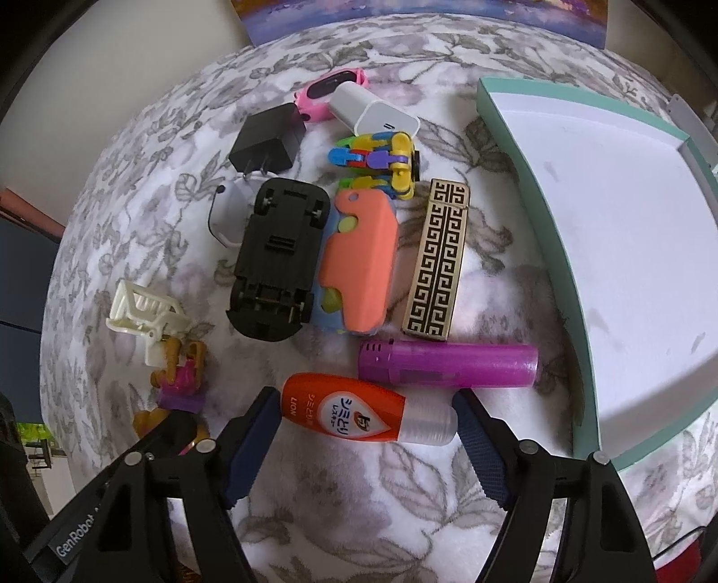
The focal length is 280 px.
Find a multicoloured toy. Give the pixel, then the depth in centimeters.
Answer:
[377,157], 11.2 centimeters

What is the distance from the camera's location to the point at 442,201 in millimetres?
121

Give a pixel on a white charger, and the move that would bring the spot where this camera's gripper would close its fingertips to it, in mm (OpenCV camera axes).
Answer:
(373, 115), offset (4, -142, -12)

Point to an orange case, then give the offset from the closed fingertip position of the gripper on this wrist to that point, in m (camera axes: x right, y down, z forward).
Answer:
(359,265), offset (-0.003, -0.058, -0.013)

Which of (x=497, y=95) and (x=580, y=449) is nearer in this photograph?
(x=580, y=449)

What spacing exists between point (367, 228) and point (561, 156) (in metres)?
0.144

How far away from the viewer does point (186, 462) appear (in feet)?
0.201

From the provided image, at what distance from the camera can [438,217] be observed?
0.120 metres

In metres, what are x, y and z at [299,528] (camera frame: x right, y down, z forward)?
(-0.035, 0.115, 0.115)

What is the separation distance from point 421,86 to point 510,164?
0.350ft

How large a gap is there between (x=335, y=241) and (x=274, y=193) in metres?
0.036

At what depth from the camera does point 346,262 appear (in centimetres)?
11.8

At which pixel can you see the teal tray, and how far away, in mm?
(539, 189), 95 mm

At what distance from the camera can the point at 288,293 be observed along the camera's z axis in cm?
10.9

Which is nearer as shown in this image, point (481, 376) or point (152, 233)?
point (481, 376)

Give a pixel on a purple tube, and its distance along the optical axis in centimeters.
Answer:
(449, 363), 10.8 centimeters

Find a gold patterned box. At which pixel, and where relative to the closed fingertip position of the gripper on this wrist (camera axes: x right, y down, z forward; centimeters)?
(438,260), offset (3.1, -6.1, -1.3)

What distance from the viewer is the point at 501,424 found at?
8.2cm

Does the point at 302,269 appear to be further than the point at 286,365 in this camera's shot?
No

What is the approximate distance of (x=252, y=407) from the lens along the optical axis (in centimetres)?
9.4

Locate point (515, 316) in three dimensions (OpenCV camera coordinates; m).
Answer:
(0.072, 0.000, 0.117)

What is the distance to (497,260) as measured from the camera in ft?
0.407

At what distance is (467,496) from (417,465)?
31 millimetres
